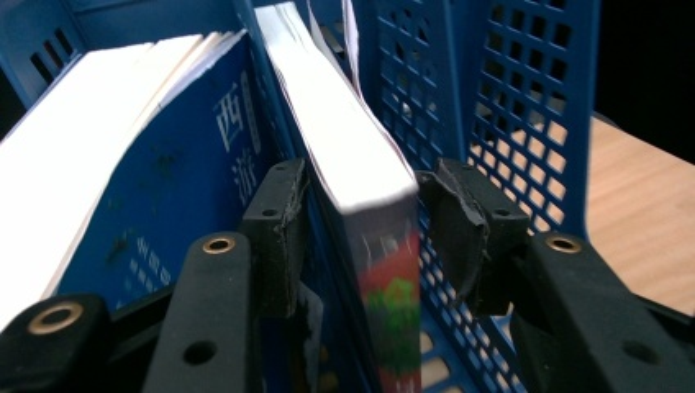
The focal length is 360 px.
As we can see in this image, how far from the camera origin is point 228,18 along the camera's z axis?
0.672 feet

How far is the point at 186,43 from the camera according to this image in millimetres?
162

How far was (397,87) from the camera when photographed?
0.23 metres

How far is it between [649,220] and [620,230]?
35mm

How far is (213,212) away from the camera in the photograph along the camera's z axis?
0.473ft

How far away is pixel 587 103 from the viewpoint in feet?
0.64

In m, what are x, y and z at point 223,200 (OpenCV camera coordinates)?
(-0.054, 0.002, 0.155)

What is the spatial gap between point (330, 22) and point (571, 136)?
16.5 cm

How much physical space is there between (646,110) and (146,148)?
1375 millimetres

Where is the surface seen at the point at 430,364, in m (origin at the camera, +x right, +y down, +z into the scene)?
(0.064, 0.130, 0.275)

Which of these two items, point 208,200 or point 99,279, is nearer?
point 99,279

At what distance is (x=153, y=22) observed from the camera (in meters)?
0.19

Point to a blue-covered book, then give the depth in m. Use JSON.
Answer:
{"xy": [164, 172], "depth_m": 0.109}

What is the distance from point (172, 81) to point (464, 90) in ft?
0.76

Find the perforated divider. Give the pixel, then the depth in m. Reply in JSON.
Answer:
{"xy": [500, 105], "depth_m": 0.266}

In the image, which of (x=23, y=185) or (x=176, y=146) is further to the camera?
(x=176, y=146)

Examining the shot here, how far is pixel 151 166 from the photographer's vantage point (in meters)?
0.10

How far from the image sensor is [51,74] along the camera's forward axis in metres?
0.14

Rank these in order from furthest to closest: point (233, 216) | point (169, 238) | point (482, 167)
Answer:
point (482, 167)
point (233, 216)
point (169, 238)
